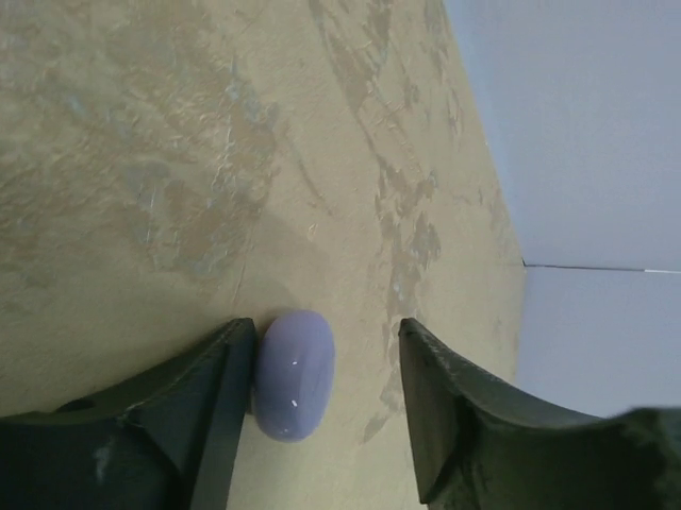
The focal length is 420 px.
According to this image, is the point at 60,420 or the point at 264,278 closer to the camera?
the point at 60,420

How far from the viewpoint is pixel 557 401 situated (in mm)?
724

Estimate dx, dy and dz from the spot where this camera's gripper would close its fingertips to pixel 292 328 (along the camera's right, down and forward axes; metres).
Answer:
(-0.011, 0.000, 0.000)

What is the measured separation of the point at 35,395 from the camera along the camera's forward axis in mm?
97

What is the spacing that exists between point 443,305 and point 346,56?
0.226 metres

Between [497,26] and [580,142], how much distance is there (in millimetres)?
197

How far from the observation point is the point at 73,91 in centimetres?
10.2

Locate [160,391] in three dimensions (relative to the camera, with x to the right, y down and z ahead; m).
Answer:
(-0.037, 0.026, 0.082)

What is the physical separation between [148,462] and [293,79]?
0.505 feet

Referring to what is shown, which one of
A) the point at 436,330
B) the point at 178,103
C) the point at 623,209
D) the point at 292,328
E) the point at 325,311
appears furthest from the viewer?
the point at 623,209

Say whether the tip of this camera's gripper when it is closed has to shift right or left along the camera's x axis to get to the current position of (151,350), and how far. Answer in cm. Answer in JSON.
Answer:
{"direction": "left", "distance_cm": 5.0}

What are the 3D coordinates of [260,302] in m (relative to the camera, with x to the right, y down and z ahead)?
(-0.034, 0.017, 0.163)

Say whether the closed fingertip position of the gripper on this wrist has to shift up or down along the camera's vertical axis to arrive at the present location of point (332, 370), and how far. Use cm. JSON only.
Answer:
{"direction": "down", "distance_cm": 2.0}

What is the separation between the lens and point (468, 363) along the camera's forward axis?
0.332 ft

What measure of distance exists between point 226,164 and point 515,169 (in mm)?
510

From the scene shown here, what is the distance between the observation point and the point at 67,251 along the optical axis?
0.102 metres

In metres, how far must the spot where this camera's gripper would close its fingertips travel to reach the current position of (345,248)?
0.075

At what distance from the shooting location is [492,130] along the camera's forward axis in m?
0.490

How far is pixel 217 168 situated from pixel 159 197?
25mm

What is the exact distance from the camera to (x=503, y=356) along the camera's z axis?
64.1cm

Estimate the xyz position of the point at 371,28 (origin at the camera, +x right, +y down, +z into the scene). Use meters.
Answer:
(0.015, -0.131, 0.233)

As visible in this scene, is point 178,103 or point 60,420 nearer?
point 60,420

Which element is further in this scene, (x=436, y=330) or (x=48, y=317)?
(x=436, y=330)

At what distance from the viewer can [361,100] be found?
226 millimetres

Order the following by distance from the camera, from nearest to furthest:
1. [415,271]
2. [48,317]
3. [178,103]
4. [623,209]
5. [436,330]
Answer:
1. [48,317]
2. [178,103]
3. [415,271]
4. [436,330]
5. [623,209]

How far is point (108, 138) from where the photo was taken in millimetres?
109

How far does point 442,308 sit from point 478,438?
1.002 ft
